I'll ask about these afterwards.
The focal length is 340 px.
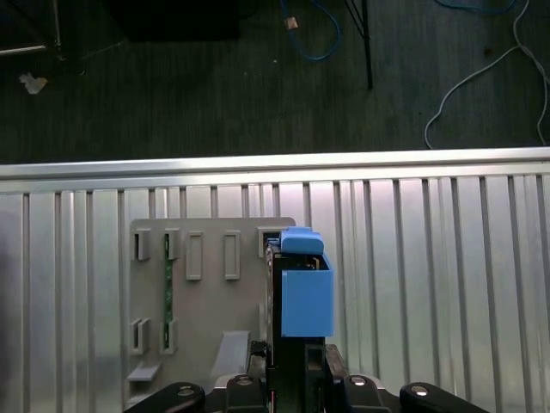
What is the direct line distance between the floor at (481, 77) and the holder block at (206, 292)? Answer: 1.43 m
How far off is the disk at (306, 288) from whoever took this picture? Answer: 0.13 m
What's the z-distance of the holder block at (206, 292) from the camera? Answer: 0.42 m
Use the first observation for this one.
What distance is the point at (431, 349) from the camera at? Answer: 0.44 m
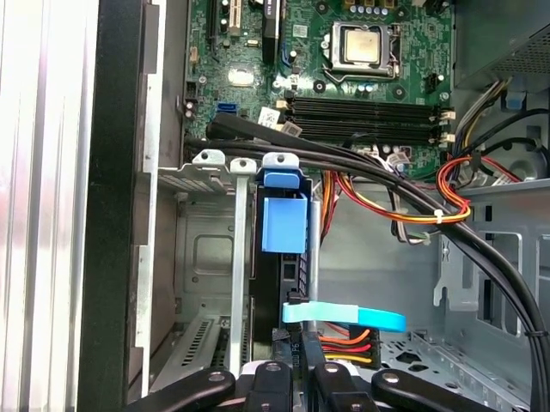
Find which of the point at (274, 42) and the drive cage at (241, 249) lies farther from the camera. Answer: The point at (274, 42)
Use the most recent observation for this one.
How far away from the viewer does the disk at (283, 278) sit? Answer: 0.17 m
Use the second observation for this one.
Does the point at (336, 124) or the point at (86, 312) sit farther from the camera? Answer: The point at (336, 124)
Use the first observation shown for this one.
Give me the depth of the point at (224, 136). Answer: 1.26 m
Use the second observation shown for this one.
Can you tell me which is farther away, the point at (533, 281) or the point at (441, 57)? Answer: The point at (441, 57)
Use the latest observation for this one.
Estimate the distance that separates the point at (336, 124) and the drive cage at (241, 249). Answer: 0.18 m
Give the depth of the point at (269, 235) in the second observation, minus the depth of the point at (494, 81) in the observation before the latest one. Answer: -1.17 m
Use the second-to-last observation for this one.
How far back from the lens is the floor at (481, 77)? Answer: 1.33 m
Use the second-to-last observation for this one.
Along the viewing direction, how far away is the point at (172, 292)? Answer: 0.42 m
